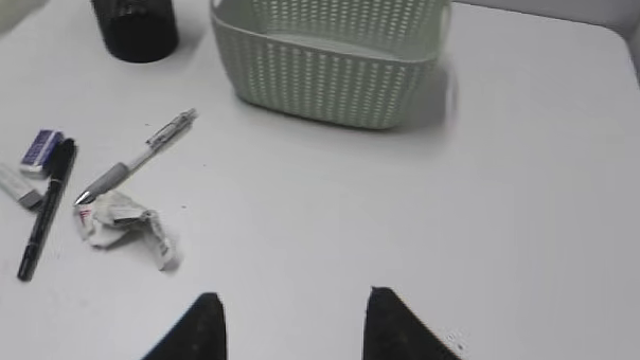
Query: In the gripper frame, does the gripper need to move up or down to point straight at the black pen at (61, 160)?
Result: Down
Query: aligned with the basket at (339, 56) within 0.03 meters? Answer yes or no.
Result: No
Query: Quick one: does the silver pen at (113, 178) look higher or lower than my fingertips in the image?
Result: Higher
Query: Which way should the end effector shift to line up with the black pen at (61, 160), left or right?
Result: Left
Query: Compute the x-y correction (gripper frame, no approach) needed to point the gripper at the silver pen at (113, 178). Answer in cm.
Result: Left: 14.7 centimeters, down: 7.2 centimeters
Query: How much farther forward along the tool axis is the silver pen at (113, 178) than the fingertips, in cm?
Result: 31.3 centimeters
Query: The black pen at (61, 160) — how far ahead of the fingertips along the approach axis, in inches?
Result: 12.8 inches
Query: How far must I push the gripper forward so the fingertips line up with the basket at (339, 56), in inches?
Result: 13.2 inches
